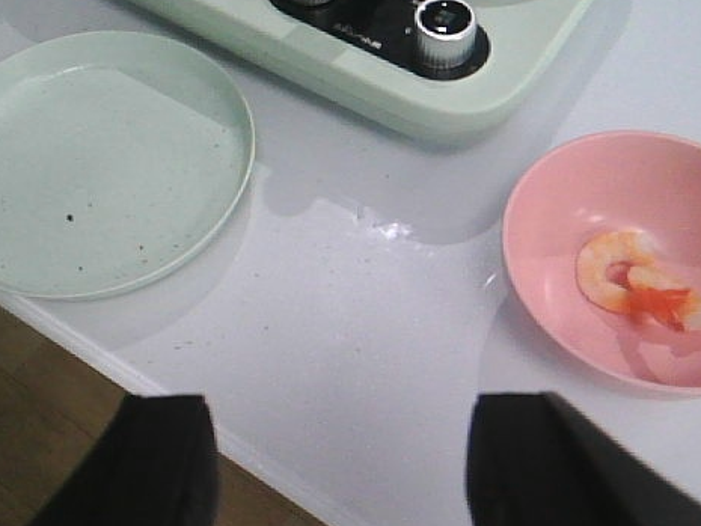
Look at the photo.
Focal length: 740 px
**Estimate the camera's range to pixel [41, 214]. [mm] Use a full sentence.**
Looking through the camera, pixel [41, 214] is about 406 millimetres away.

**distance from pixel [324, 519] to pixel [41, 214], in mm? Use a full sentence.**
The segment joining pixel [324, 519] and pixel [41, 214] has a length of 224 millimetres.

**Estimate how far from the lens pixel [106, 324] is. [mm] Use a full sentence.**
In camera coordinates, pixel [106, 324] has a depth of 378 millimetres.

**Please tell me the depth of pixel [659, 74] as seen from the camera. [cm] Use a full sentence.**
The estimated depth of pixel [659, 74] from the camera is 46.8 centimetres.

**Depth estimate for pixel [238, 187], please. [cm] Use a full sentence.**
From where the picture was taken, pixel [238, 187] is about 40.4 centimetres away.

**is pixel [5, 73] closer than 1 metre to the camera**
yes

